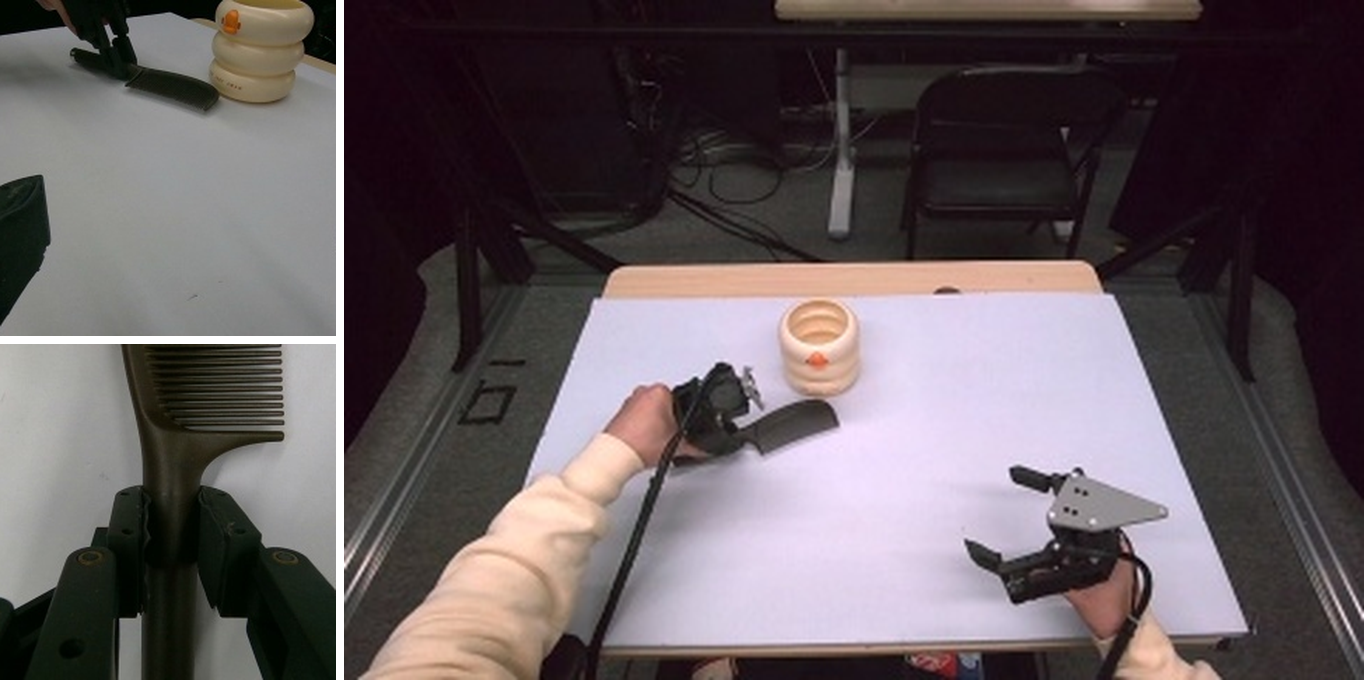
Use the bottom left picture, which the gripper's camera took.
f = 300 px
At what distance from the camera does point 88,467 appear?
A) 4.5 in B) 2.3 in
-> A
At what distance from the camera does the comb at 182,434 appear?
A) 3.5 in B) 1.6 in C) 0.8 in D) 0.4 in
-> A
At what distance from the camera does point 232,375 appear?
A) 1.2 in B) 3.5 in C) 2.0 in
-> B
At what distance from the camera does point 0,502 appear?
A) 6.9 in B) 4.7 in
-> B
At what distance from the camera does point 131,504 appear?
A) 2.1 in B) 9.9 in C) 3.5 in D) 5.9 in
-> C
